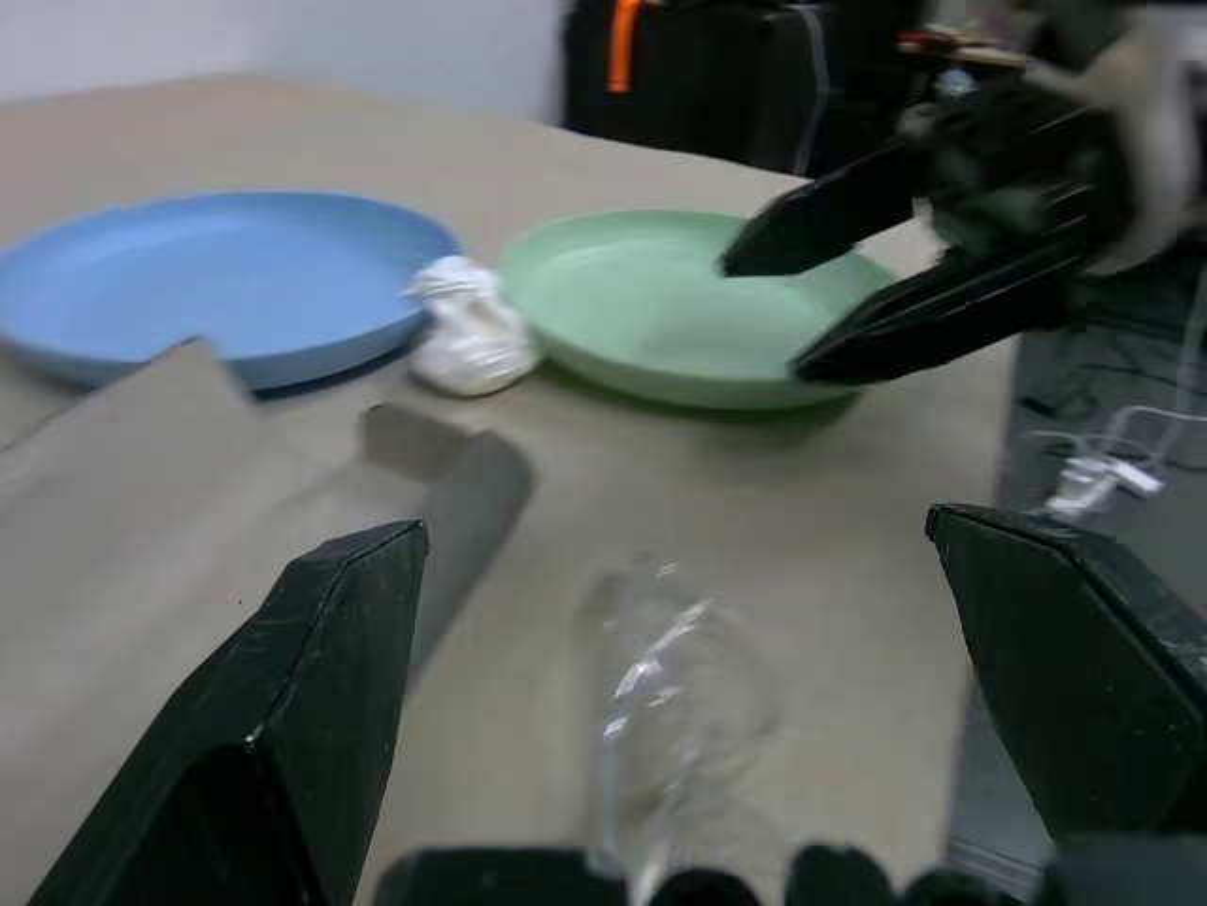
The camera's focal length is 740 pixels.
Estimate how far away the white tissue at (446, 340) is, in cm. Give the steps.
Physical size ≈ 4.5 cm
Endpoints: (411, 363), (505, 302)
Size in pixels = √((505 - 411)² + (363 - 302)²) = 112 px
Depth = focal length · physical size / size in pixels = 740 · 4.5 / 112 = 29.7 cm
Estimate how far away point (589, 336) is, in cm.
33.6
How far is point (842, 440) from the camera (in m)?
0.288
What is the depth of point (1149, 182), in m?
0.186
